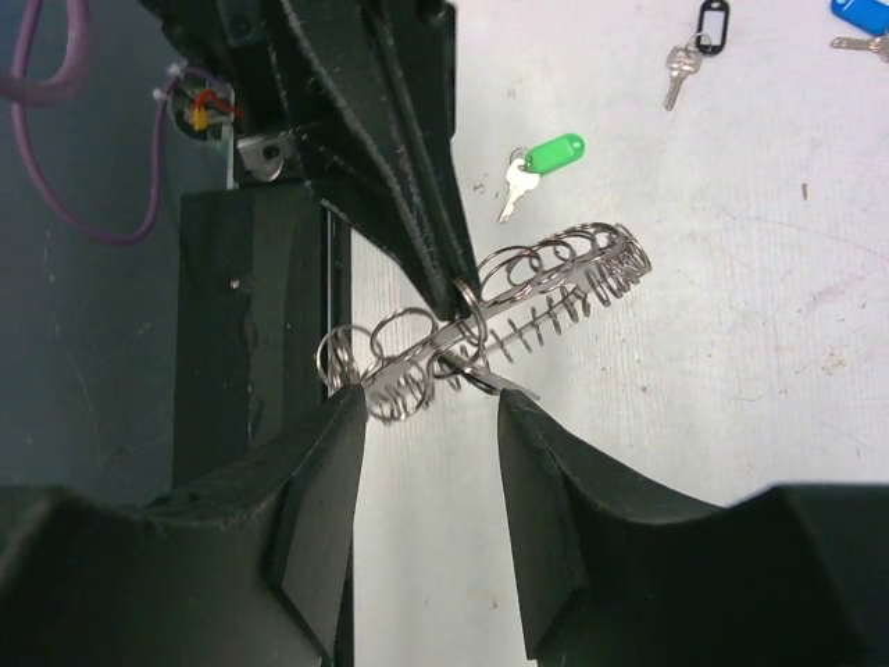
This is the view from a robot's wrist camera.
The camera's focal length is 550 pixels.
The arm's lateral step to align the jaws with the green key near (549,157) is 8.7 centimeters right.
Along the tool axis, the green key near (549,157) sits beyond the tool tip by 29.7 centimeters.
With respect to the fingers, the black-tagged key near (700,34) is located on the right.
